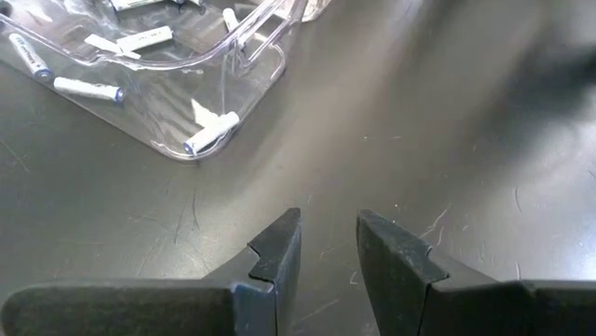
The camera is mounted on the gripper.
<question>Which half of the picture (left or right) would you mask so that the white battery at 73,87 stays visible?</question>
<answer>right</answer>
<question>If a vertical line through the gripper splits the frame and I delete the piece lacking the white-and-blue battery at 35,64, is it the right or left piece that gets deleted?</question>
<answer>right</answer>
